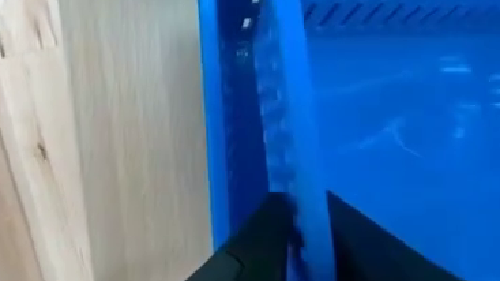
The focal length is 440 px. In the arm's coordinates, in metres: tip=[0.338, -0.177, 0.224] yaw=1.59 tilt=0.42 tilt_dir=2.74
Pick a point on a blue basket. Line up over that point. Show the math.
Blue basket: pixel (469, 44)
Going straight down, the gripper lands at: (209, 165)
Error right in the picture: about 0.082 m
Error up in the picture: about 0.055 m
Picture right, in the arm's axes = (cos(yaw), sin(yaw)) = (cos(1.59), sin(1.59)) = (-0.019, 1.000)
Picture up, in the arm's axes = (-sin(yaw), cos(yaw)) = (-1.000, -0.019)
Move = error right * picture right + error up * picture up = 0.082 * (-0.019, 1.000) + 0.055 * (-1.000, -0.019) = (-0.057, 0.081) m
Goal = tip + move = (0.338, -0.177) + (-0.057, 0.081) = (0.281, -0.096) m
Distance to move = sqrt((-0.057)^2 + 0.081^2) = 0.099 m
Lined up before moving (within 0.02 m)? 0.099 >= 0.02, so no
